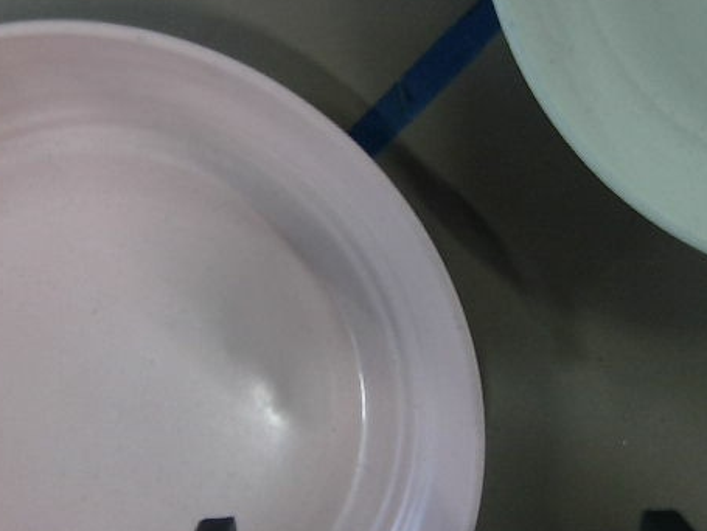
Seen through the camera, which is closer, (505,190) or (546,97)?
(546,97)

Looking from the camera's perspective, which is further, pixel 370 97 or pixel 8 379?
pixel 8 379

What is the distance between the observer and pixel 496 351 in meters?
0.19

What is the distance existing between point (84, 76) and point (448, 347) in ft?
0.36

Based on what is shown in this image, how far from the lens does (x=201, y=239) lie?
0.611 feet

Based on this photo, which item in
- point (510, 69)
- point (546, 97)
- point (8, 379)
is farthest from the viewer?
point (8, 379)

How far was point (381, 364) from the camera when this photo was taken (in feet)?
0.61

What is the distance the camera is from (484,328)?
0.18 meters

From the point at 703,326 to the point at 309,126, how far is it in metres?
0.11

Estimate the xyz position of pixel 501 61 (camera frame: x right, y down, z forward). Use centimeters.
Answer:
(3.6, -5.0, 17.5)

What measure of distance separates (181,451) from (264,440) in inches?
0.93

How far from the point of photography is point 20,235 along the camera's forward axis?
19.1 centimetres

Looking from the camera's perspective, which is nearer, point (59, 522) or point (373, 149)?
point (373, 149)

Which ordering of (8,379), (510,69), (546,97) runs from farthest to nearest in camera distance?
(8,379)
(510,69)
(546,97)

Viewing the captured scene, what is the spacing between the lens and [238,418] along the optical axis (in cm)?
19.3

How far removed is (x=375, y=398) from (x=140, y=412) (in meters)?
0.06

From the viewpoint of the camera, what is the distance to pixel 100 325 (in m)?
0.19

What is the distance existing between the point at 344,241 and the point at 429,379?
41 millimetres

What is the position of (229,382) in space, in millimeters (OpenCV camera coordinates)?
(-33, 31, 192)

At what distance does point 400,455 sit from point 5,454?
0.11 metres

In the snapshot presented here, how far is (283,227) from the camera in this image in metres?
0.18

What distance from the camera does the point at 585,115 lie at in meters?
0.16

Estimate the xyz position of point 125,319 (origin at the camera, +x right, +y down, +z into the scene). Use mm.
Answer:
(-60, 14, 192)
